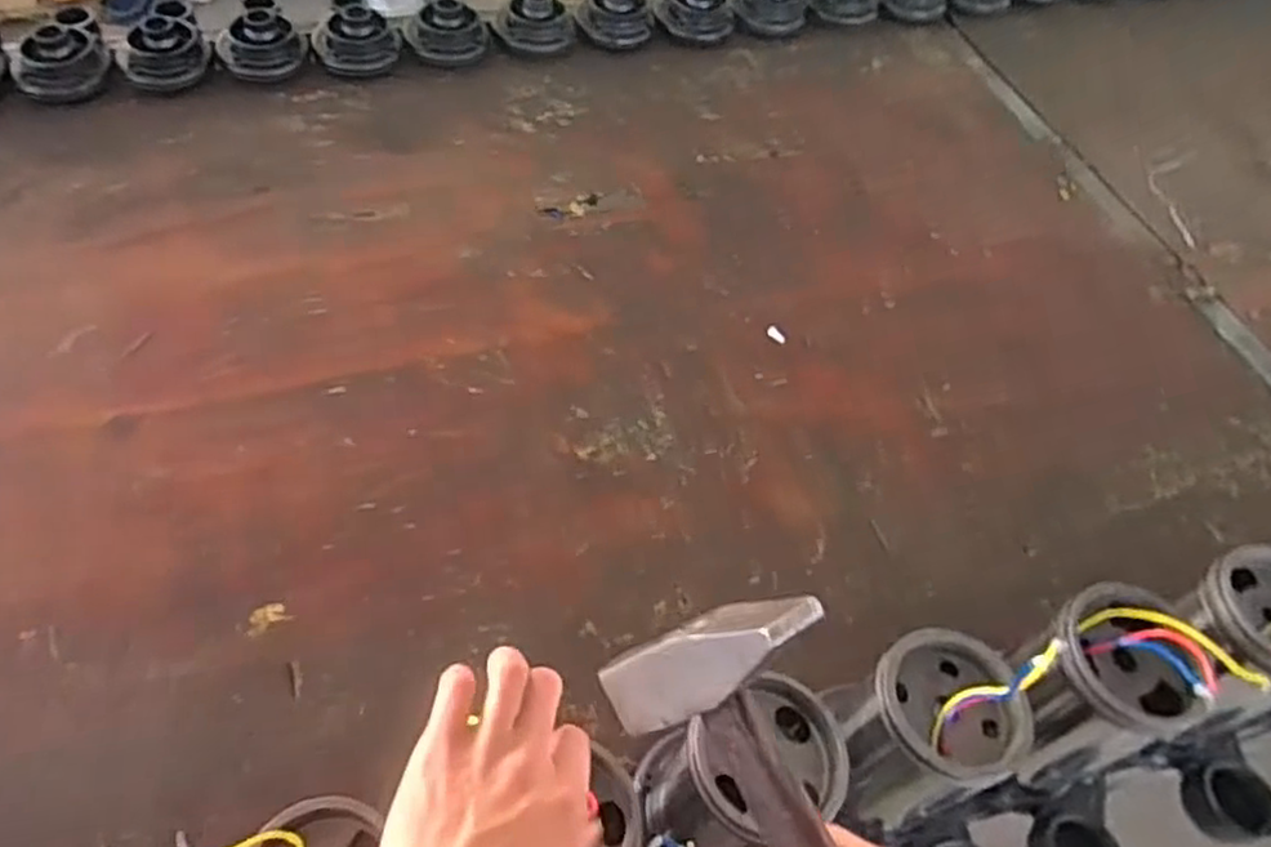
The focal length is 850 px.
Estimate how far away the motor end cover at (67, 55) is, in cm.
111.7
